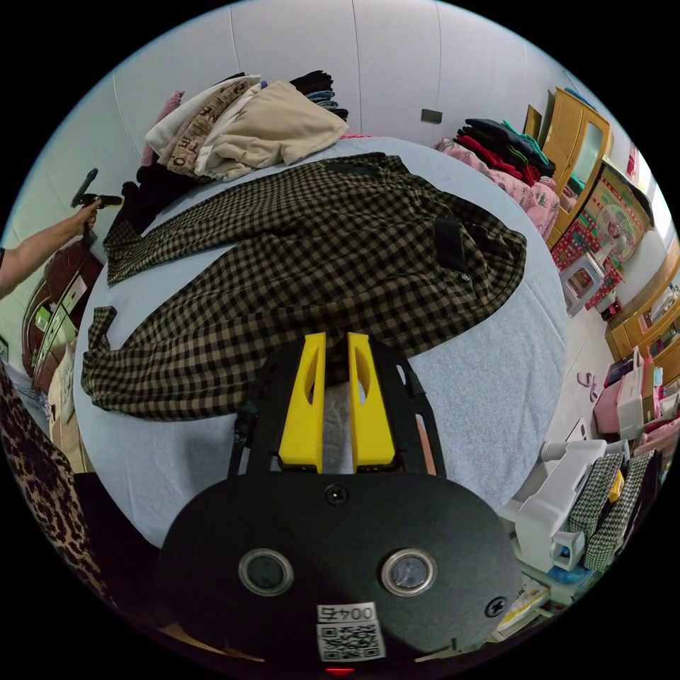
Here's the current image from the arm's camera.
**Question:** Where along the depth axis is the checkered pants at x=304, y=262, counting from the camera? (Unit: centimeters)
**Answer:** 27.2 centimetres, roughly.

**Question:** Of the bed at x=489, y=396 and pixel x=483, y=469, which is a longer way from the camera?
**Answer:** The bed at x=489, y=396.

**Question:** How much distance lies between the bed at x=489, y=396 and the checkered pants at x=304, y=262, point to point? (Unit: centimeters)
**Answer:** Best guess: 30.2 centimetres.

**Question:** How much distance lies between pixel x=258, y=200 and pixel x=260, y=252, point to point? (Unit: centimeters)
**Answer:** 23.2 centimetres or so.

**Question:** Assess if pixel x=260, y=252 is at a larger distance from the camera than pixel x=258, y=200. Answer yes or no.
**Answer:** No

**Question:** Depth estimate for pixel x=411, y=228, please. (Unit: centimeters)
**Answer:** Pixel x=411, y=228 sits about 24.6 centimetres away.

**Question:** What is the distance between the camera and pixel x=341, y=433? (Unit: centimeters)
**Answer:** 18.8 centimetres from the camera.

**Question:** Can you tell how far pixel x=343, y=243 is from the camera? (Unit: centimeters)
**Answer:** It's 26.4 centimetres away.

